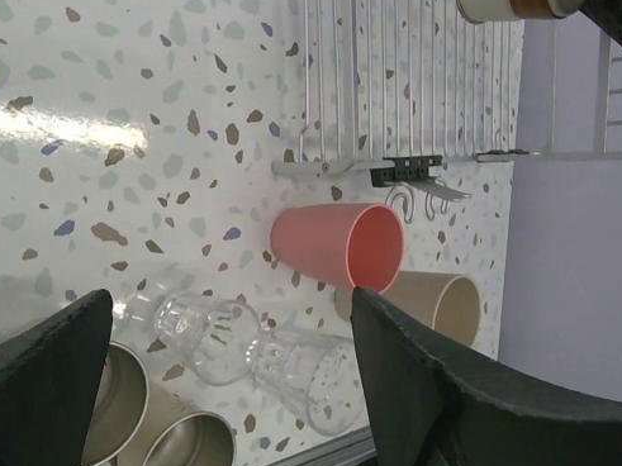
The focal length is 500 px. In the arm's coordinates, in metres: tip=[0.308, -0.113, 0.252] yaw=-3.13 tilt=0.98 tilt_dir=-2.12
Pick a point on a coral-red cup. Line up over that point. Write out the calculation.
Coral-red cup: at (343, 246)
Where the gripper would land: (24, 231)
Gap right in the picture ≈ 0.208 m
Gap up in the picture ≈ -0.015 m
Picture right, in the arm's axes = (cos(yaw), sin(yaw)) = (cos(-3.13), sin(-3.13)) = (-1.000, -0.012)
Picture up, in the arm's axes = (-sin(yaw), cos(yaw)) = (0.012, -1.000)
Move = gap right * picture right + gap up * picture up = 0.208 * (-1.000, -0.012) + (-0.015) * (0.012, -1.000) = (-0.208, 0.013) m
New position = tip + move = (0.308, -0.113) + (-0.208, 0.013) = (0.100, -0.100) m
Length of the move = sqrt((-0.208)^2 + 0.013^2) = 0.208 m
Lined up before the move (within 0.02 m)? 0.208 >= 0.02, so no
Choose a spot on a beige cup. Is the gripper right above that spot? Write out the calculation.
Beige cup: at (431, 303)
Where the gripper would land: (24, 231)
Gap right in the picture ≈ 0.307 m
Gap up in the picture ≈ -0.073 m
Picture right, in the arm's axes = (cos(yaw), sin(yaw)) = (cos(-3.13), sin(-3.13)) = (-1.000, -0.012)
Picture up, in the arm's axes = (-sin(yaw), cos(yaw)) = (0.012, -1.000)
Move = gap right * picture right + gap up * picture up = 0.307 * (-1.000, -0.012) + (-0.073) * (0.012, -1.000) = (-0.308, 0.069) m
New position = tip + move = (0.308, -0.113) + (-0.308, 0.069) = (0.000, -0.044) m
Length of the move = sqrt((-0.308)^2 + 0.069^2) = 0.316 m
Lined up (within 0.02 m)? 0.316 >= 0.02, so no
